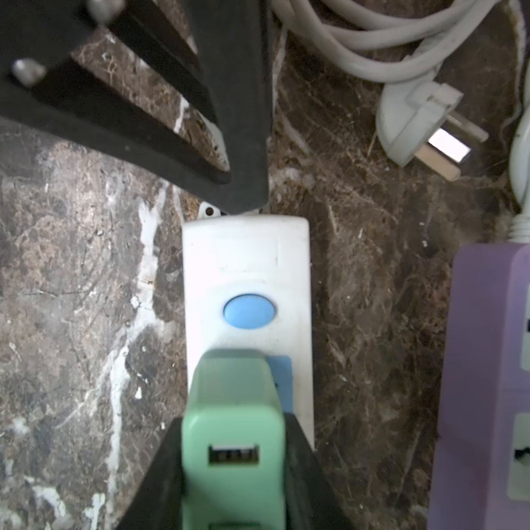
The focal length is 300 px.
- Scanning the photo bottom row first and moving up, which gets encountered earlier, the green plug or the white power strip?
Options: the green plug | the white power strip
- the green plug
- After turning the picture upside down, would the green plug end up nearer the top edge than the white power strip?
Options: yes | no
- yes
